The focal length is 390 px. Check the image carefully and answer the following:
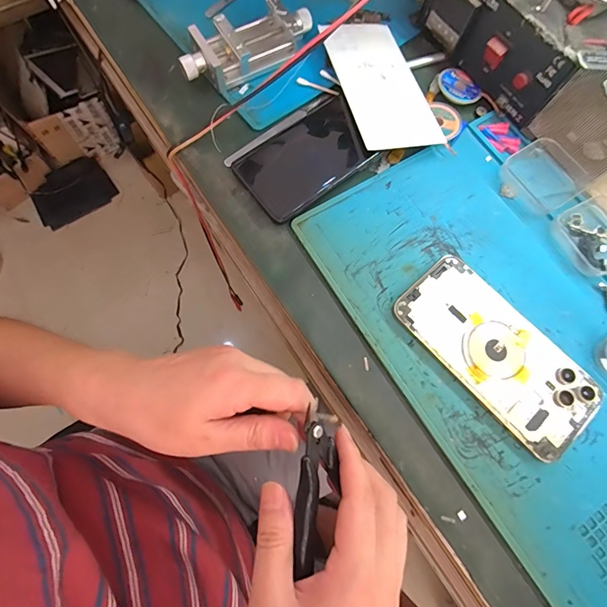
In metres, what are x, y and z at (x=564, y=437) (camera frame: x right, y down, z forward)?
(0.193, 0.098, 0.296)

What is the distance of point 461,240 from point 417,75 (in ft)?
0.619

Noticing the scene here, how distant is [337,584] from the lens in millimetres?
203

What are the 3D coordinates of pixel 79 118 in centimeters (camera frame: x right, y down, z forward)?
(-61.7, -50.9, 102.8)

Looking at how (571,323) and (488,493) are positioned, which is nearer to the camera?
(488,493)

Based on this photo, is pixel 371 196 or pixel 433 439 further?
pixel 371 196

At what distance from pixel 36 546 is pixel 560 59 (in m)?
0.491

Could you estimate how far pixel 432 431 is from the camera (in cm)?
30.1

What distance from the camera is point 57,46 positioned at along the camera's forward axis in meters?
1.103

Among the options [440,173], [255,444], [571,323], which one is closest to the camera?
[255,444]

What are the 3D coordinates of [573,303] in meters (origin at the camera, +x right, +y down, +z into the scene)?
(0.228, -0.001, 0.331)

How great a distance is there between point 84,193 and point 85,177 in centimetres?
5.0

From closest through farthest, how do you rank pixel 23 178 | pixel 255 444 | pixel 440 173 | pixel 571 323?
pixel 255 444
pixel 571 323
pixel 440 173
pixel 23 178

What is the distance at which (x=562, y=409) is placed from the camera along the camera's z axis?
0.991ft

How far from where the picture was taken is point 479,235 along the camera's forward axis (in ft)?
1.130

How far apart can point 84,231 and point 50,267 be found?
137 mm

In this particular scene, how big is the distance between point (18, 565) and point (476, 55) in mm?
515

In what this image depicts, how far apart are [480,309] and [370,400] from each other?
0.117m

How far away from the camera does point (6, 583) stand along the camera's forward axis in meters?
0.197

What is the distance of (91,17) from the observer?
1.287ft

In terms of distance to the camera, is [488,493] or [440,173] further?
[440,173]

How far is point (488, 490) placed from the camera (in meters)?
0.289

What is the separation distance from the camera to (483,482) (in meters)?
0.291
